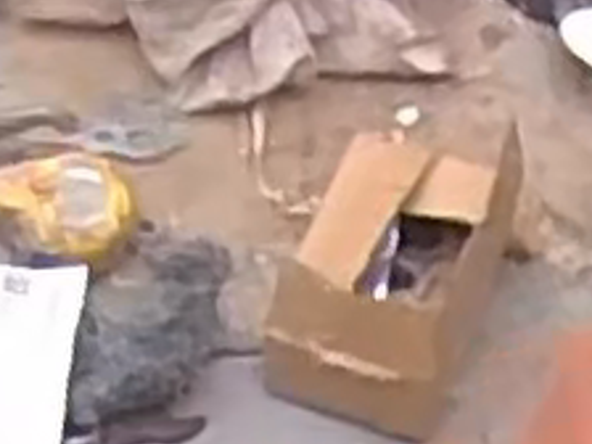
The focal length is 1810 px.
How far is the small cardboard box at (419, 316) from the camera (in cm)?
83.8
